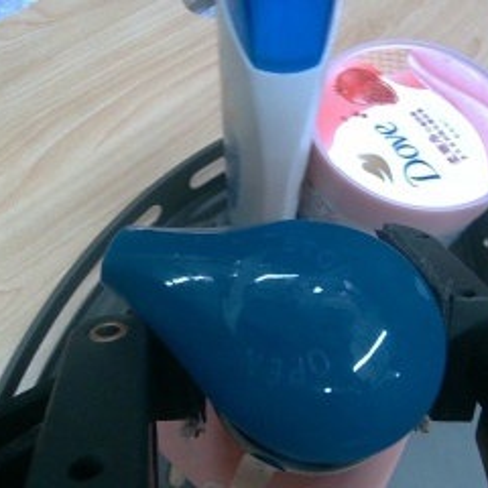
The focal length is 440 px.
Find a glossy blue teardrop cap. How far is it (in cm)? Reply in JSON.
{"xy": [289, 310], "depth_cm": 7.1}
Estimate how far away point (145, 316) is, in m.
0.079
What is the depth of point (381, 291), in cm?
7.3
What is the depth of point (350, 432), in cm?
6.8
